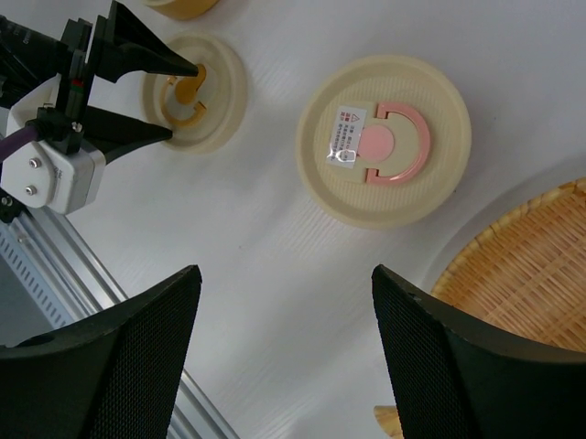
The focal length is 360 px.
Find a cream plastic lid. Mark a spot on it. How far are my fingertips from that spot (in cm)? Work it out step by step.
Where the fingertips would meet: pixel (283, 271), depth ≈ 14.9 cm
Cream plastic lid: pixel (416, 137), depth ≈ 22.5 cm
Forward = object depth − fingertip depth = 22.5 − 14.9 = 7.6 cm
Right of the fingertips ≈ 8.1 cm
Down from the fingertips ≈ -7.4 cm
Straight-line distance = √(forward² + right² + down²) = √(7.6² + 8.1² + (-7.4)²) = 13.3 cm
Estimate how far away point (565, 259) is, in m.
0.252
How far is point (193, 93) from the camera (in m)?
0.343
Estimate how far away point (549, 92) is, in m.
0.253
